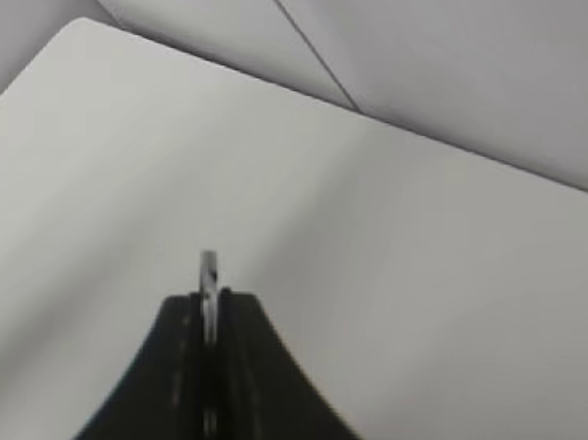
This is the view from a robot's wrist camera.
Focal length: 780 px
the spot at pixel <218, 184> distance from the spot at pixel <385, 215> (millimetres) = 117
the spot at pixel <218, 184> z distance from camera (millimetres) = 426
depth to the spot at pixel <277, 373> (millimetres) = 93
